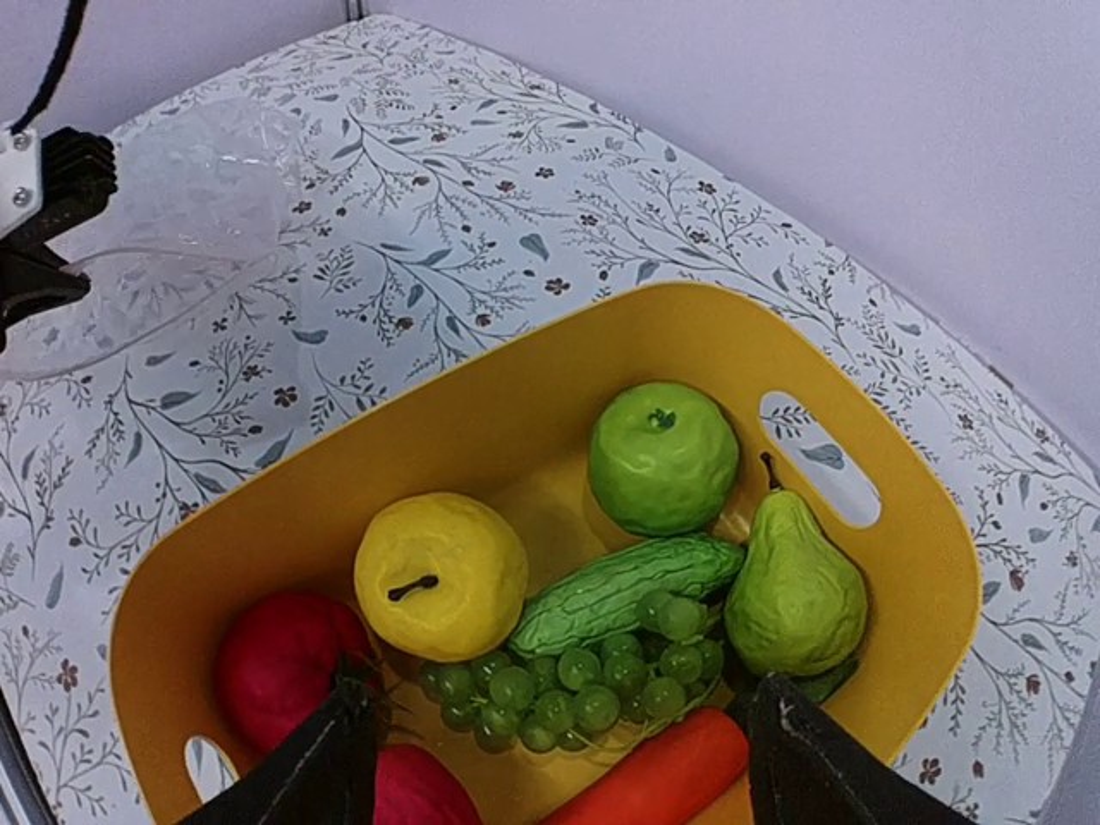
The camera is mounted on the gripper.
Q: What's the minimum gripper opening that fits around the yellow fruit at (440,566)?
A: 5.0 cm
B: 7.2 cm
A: B
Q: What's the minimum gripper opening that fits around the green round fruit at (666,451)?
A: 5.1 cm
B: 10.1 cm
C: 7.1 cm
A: C
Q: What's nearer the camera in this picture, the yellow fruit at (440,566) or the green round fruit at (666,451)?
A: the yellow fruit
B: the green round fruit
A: A
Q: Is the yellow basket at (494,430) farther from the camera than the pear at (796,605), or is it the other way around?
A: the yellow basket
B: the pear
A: A
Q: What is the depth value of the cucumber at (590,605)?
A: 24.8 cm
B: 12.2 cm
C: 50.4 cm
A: A
